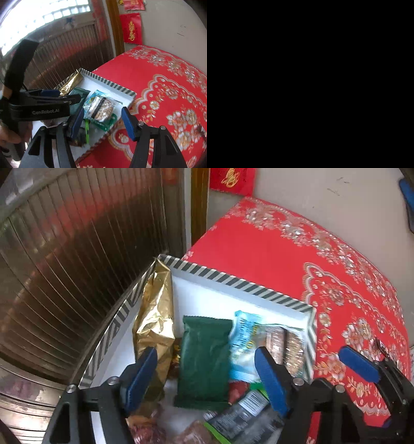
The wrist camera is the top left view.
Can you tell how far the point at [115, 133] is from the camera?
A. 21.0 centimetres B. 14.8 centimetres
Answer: B.
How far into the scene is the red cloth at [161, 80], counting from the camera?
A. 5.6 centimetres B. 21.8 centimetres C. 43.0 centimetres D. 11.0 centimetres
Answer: B.
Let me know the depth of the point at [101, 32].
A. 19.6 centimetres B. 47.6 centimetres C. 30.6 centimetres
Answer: B.
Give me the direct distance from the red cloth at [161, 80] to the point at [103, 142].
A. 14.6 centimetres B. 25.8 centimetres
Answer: B.
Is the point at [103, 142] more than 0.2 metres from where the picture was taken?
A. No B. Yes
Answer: A.
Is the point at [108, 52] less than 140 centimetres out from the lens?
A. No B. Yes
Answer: B.
